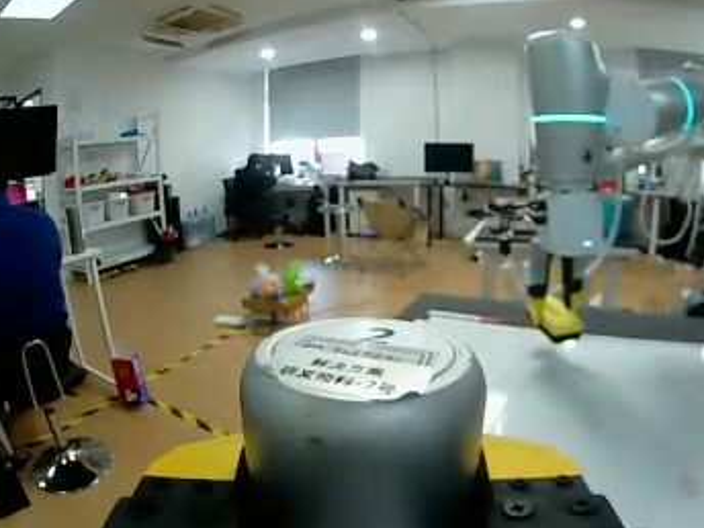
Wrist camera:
Operator: How far off is the probe near (363, 441) from whoever took this picture?
Robot: 0.07 m, roughly.
Operator: So how far away from us is the point at (402, 105) in this picture?
Robot: Looks like 5.20 m.
Operator: Say the depth of the point at (154, 287).
Robot: The depth is 3.71 m.
Operator: What is the distance between the camera and the point at (203, 226)?
Robot: 5.45 m.
Operator: quick check: the point at (514, 70) or the point at (508, 19) closer to cam?
Robot: The point at (508, 19) is nearer the lens.
Operator: depth from camera for the point at (334, 162)
Robot: I'd say 5.68 m.
Operator: Distance of the point at (31, 95) from camera < 5.9 m?
Robot: Yes.
Operator: What is the Euclidean distance between the point at (334, 162) and the probe near (363, 441)?
Robot: 5.79 m or so.
